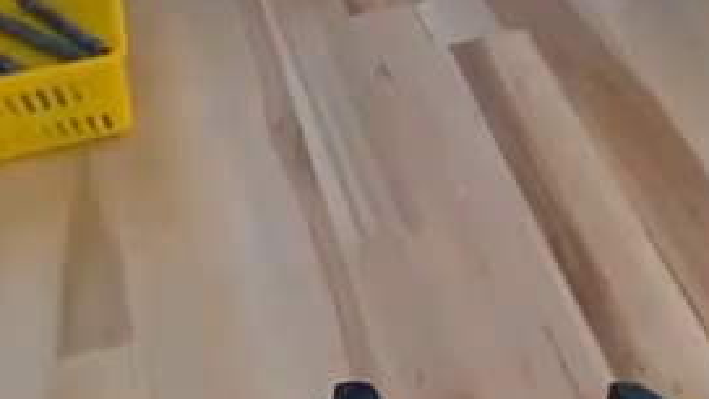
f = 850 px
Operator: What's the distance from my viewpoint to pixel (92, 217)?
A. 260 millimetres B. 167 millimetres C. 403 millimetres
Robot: C
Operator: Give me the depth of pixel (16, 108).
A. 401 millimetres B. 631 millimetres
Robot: A
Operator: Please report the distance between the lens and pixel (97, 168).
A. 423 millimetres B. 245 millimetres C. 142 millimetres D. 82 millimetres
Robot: A
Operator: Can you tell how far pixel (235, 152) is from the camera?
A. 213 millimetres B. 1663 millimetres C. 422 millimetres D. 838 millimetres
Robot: C
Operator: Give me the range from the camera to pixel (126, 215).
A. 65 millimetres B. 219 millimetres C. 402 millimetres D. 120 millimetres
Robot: C
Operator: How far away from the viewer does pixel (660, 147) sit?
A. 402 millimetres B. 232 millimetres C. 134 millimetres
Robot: A
